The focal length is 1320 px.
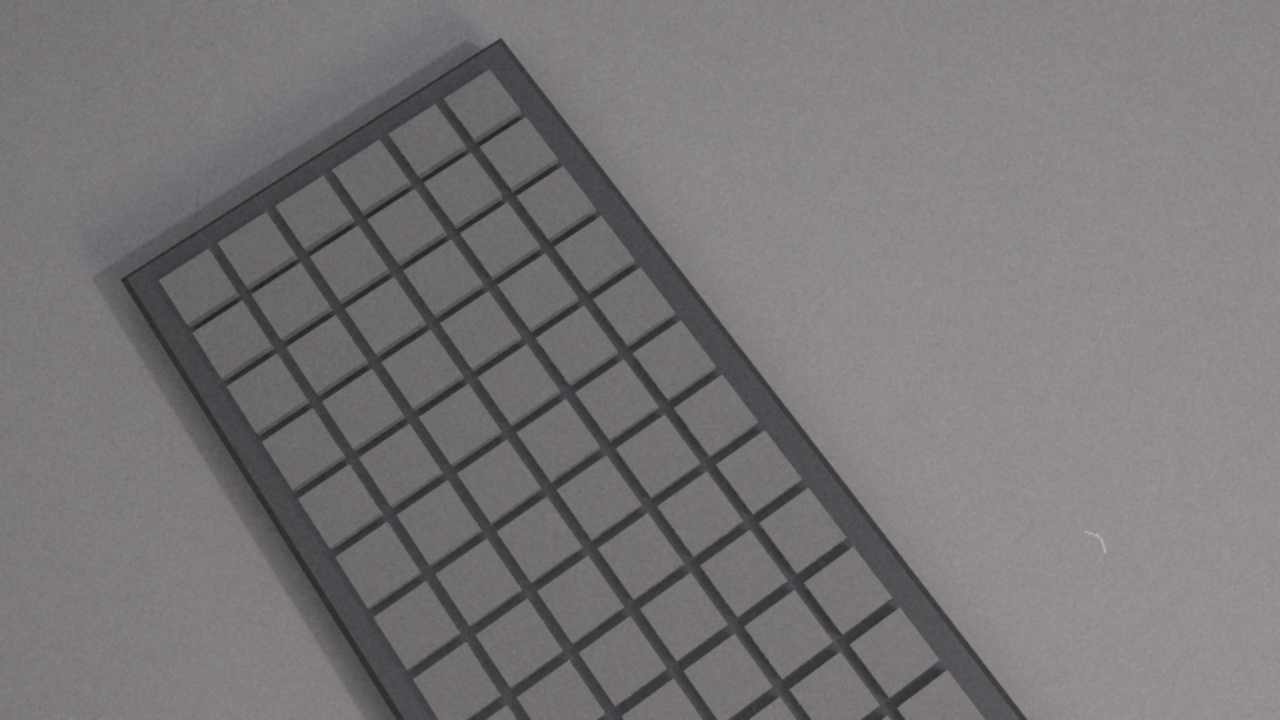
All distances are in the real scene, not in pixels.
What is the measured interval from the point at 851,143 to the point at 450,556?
168mm

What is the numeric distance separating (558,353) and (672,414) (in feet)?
0.115

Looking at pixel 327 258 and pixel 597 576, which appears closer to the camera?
pixel 597 576

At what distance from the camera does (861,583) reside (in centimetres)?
33.8

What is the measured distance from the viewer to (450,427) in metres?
0.353

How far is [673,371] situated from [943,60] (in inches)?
5.19

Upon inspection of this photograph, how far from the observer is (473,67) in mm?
388

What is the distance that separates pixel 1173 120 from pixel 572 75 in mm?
179

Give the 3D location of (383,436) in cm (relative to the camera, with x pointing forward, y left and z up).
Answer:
(35.6, 6.9, -2.1)

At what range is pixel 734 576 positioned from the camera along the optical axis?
0.339 metres

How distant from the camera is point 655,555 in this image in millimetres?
342

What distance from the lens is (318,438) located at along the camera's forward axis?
0.354 meters

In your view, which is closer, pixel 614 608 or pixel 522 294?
pixel 614 608

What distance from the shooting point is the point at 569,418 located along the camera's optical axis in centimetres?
35.3

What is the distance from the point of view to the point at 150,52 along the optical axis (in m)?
0.409

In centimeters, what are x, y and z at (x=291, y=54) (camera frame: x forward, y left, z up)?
(40.7, 10.7, 9.4)

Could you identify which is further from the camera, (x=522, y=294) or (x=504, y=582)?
(x=522, y=294)

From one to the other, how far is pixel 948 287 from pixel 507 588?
0.151m

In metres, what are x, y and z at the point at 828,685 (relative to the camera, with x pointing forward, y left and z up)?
(0.331, -0.047, -0.081)

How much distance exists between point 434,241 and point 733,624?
0.134m

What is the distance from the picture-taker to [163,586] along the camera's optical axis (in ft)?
1.184
